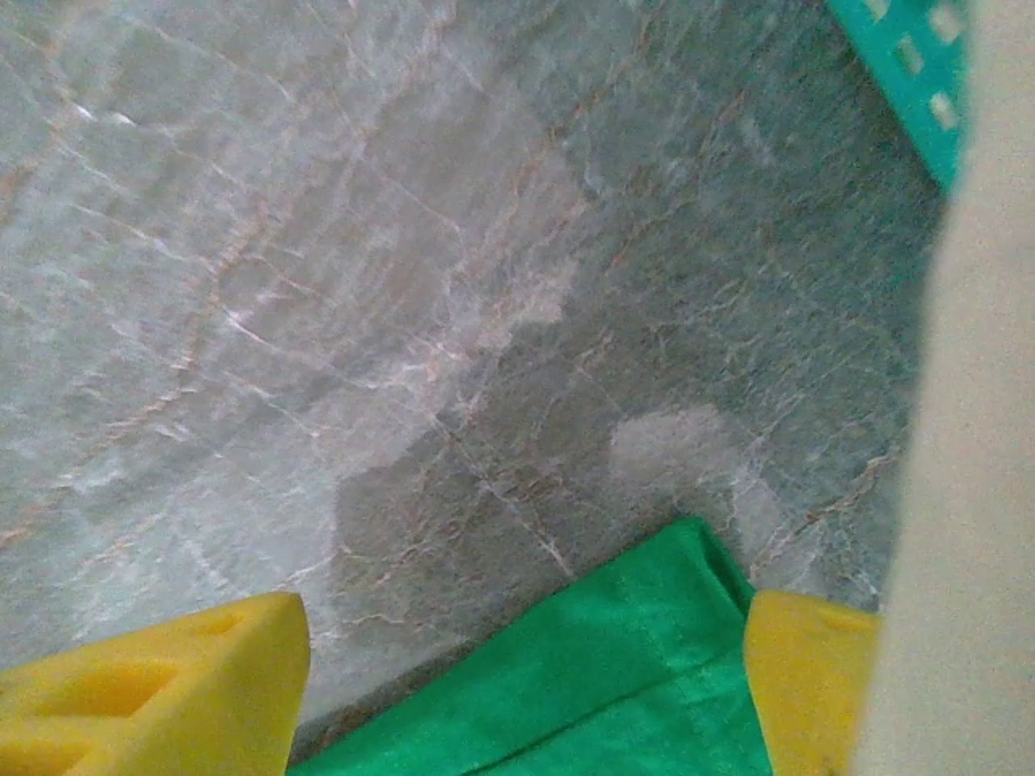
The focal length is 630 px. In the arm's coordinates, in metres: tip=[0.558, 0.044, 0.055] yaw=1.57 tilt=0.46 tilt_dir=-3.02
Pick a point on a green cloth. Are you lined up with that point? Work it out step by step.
Green cloth: pixel (620, 679)
Spot straight below the gripper: (536, 560)
Offset right in the image ≈ 0.017 m
Offset up in the image ≈ -0.023 m
Image right, in the arm's axes = (cos(yaw), sin(yaw)) = (cos(1.57), sin(1.57)) = (0.001, 1.000)
Image up, in the arm's axes = (-sin(yaw), cos(yaw)) = (-1.000, 0.001)
Move = offset right × image right + offset up × image up = 0.017 × (0.001, 1.000) + (-0.023) × (-1.000, 0.001) = (0.023, 0.017) m
Target = tip + move = (0.558, 0.044) + (0.023, 0.017) = (0.581, 0.061) m
Length of the move = √(0.023² + 0.017²) = 0.029 m
Lined up (within 0.02 m)? 0.029 ≥ 0.02, so no
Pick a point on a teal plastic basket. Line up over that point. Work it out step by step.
Teal plastic basket: pixel (908, 41)
Spot straight below the gripper: (536, 560)
Offset right in the image ≈ 0.062 m
Offset up in the image ≈ 0.091 m
Image right, in the arm's axes = (cos(yaw), sin(yaw)) = (cos(1.57), sin(1.57)) = (0.001, 1.000)
Image up, in the arm's axes = (-sin(yaw), cos(yaw)) = (-1.000, 0.001)
Move = offset right × image right + offset up × image up = 0.062 × (0.001, 1.000) + 0.091 × (-1.000, 0.001) = (-0.091, 0.062) m
Target = tip + move = (0.558, 0.044) + (-0.091, 0.062) = (0.467, 0.106) m
Length of the move = √((-0.091)² + 0.062²) = 0.110 m
Lined up already (within 0.02 m)? 0.110 ≥ 0.02, so no
